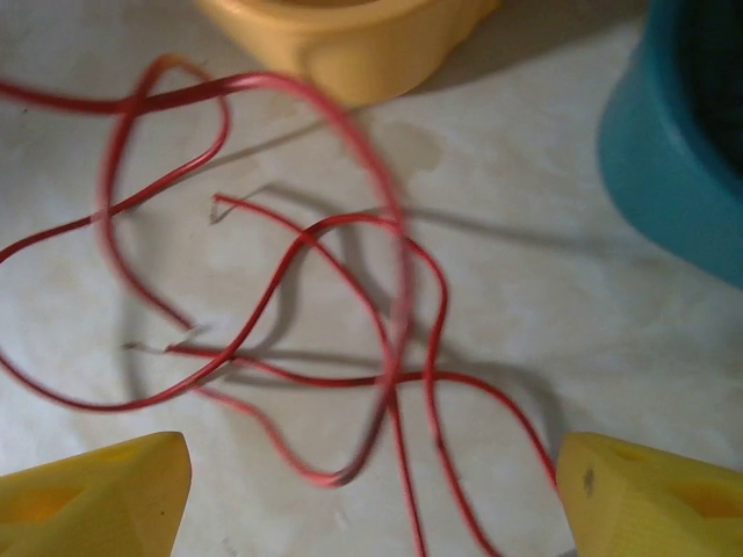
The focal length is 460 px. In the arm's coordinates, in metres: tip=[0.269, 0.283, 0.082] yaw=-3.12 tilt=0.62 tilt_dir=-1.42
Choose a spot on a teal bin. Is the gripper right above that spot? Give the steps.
Teal bin: at (669, 161)
Going straight down, the gripper lands at: (390, 414)
Error right in the picture: about 0.072 m
Error up in the picture: about 0.067 m
Picture right, in the arm's axes = (cos(yaw), sin(yaw)) = (cos(-3.12), sin(-3.12)) = (-1.000, -0.022)
Picture up, in the arm's axes = (-sin(yaw), cos(yaw)) = (0.022, -1.000)
Move = error right * picture right + error up * picture up = 0.072 * (-1.000, -0.022) + 0.067 * (0.022, -1.000) = (-0.071, -0.069) m
New position = tip + move = (0.269, 0.283) + (-0.071, -0.069) = (0.198, 0.214) m
Distance to move = sqrt((-0.071)^2 + (-0.069)^2) = 0.099 m
Lined up (within 0.02 m)? 0.099 >= 0.02, so no
